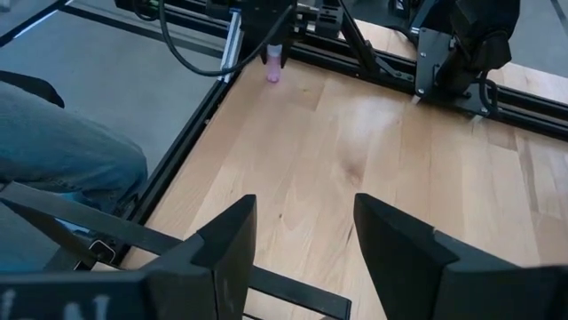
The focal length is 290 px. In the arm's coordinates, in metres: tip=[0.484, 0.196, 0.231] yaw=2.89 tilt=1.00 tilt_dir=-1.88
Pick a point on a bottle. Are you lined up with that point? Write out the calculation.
Bottle: at (272, 68)
Going straight down, the gripper lands at: (274, 315)
Error right in the image ≈ -0.012 m
Error up in the image ≈ 0.352 m
Image right, in the arm's axes = (cos(yaw), sin(yaw)) = (cos(2.89), sin(2.89)) = (-0.969, 0.249)
Image up, in the arm's axes = (-sin(yaw), cos(yaw)) = (-0.249, -0.969)
Move = error right · image right + error up · image up = -0.012 · (-0.969, 0.249) + 0.352 · (-0.249, -0.969) = (-0.076, -0.344) m
Goal = tip + move = (0.484, 0.196) + (-0.076, -0.344) = (0.408, -0.148) m
Distance to move = √((-0.076)² + (-0.344)²) = 0.352 m
Lined up (within 0.02 m)? 0.352 ≥ 0.02, so no
